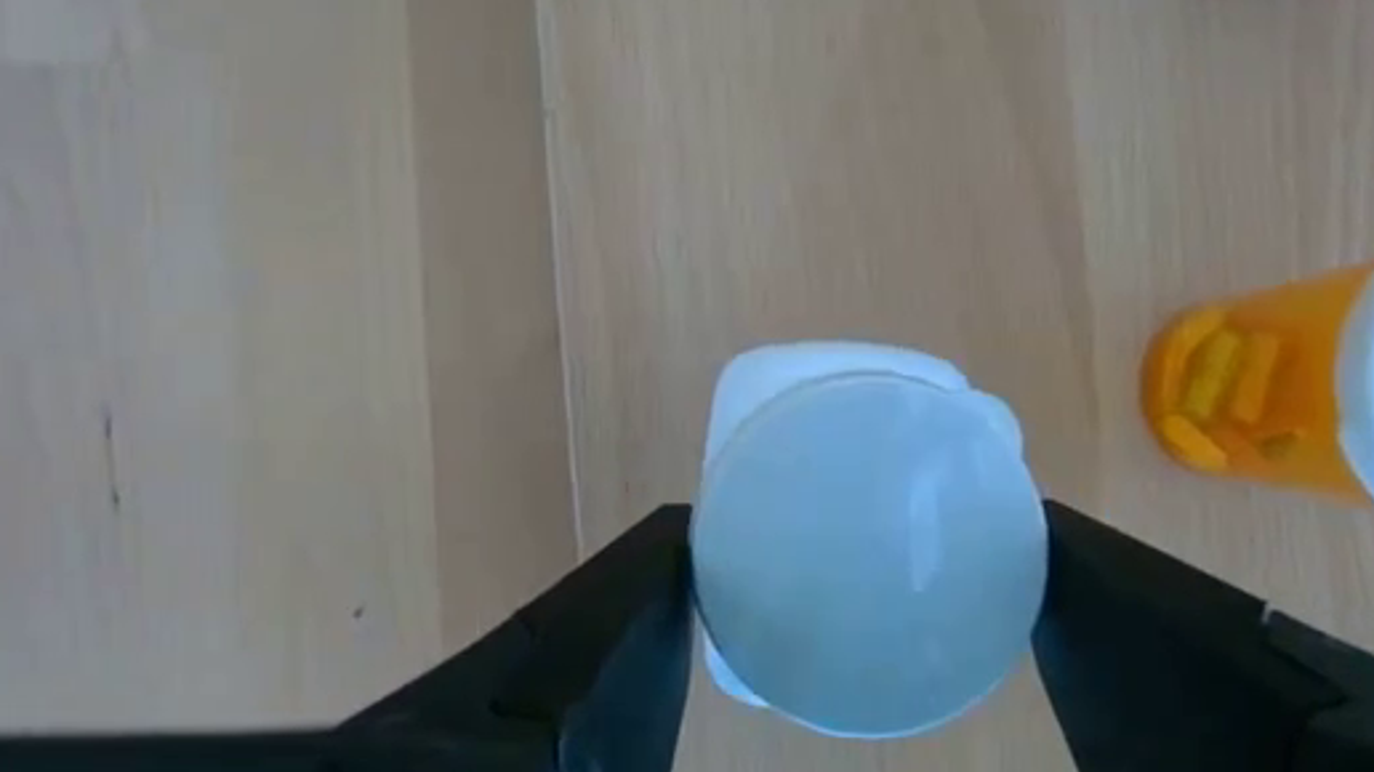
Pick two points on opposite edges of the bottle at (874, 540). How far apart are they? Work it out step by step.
True size ≈ 3.7 cm
Opposite edges: (690, 540), (1047, 540)
Size in pixels = 1047 - 690 = 357 px
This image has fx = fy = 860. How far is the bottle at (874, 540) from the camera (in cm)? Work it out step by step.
Distance from the camera = focal length * true size / size in pixels = 860 * 3.7 / 357 = 8.9 cm
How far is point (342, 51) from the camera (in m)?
0.211
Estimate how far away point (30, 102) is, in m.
0.203
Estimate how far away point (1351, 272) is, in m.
0.130
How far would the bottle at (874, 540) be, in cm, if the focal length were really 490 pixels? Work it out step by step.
Distance from the camera = focal length * true size / size in pixels = 490 * 3.7 / 357 = 5.1 cm
